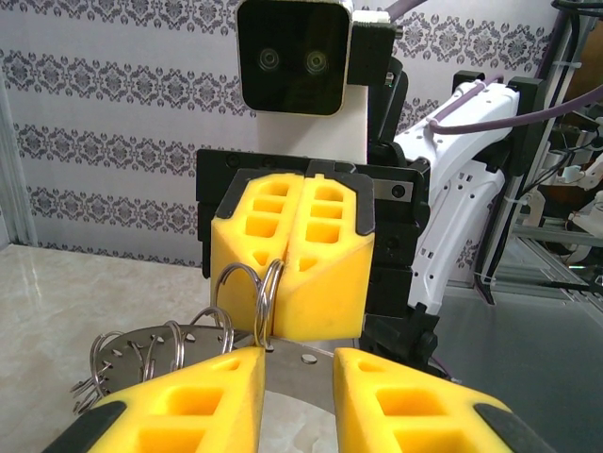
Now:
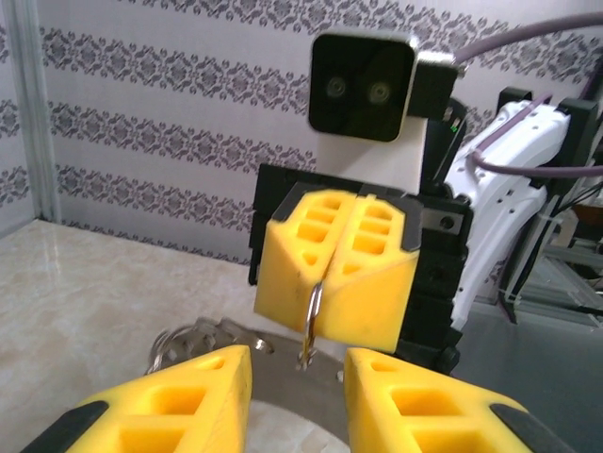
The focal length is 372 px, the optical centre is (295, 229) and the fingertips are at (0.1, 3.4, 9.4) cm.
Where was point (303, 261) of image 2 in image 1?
[255, 262]
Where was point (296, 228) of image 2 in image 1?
[243, 224]
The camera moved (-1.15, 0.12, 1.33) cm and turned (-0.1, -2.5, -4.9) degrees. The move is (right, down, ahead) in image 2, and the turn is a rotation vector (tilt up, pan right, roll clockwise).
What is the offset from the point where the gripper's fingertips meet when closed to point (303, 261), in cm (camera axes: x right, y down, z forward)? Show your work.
Match in image 1: (255, 262)
Lens distortion: small
Corrected for the turn = (255, 262) rotated by (0.1, 2.5, 4.9) degrees = (269, 258)
Shift in x = 269 - 303 = -34 px
Pixels from centre = 269 - 295 = -26 px
Depth = (focal length × move right - pixels from centre × move ahead) / shift = (372 × (-1.15) - (-26) × 1.33) / (-34) = (-427.8 - (-34.58)) / (-34) = -393.22 / (-34) = 11.6 cm
Right of the camera = (x - centre x) × depth / focal length = (303 - 295) × 11.6 / 372 = 0.2 cm
Down from the camera = (y - centre y) × depth / focal length = (261 - 229) × 11.6 / 372 = 1.0 cm
Offset = (right, down, depth) - fingertips = (0.2, 1.0, 11.6) - (0.1, 3.4, 9.4) = (0.1, -2.4, 2.2) cm
Between the fingers? no
